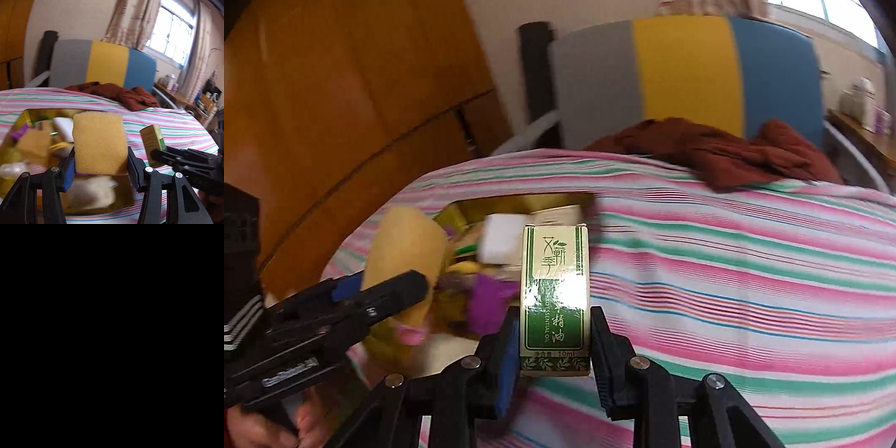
what is distance of the yellow sponge seen at (99, 143) to the camera

9.6 centimeters

does the white block seen at (64, 128) sit further than 16 centimeters away from the lens

yes

What is the distance between the camera and the crumpled brown cloth seen at (119, 95)?

51.7 centimeters

Less than 10 centimeters from the camera: is that where the oil box seen at (153, 143) is?

no

how far is the shiny gold tray seen at (124, 198) from the crumpled brown cloth seen at (119, 95) in real life

44.5 centimeters

